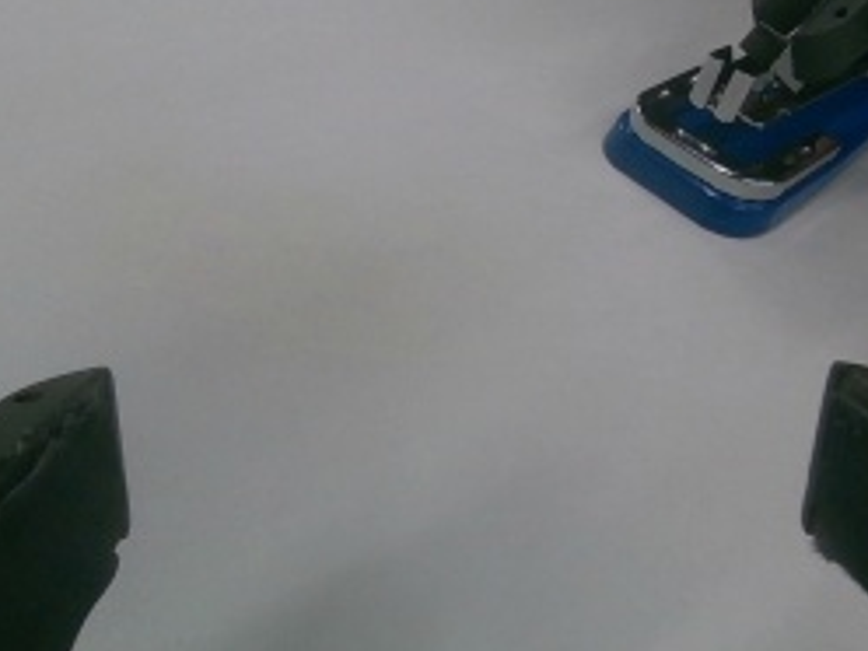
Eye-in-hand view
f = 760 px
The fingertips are 5.0 cm off the tabletop.
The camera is 14.1 cm above the tabletop.
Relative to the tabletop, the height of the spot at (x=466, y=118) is 0.0 cm.
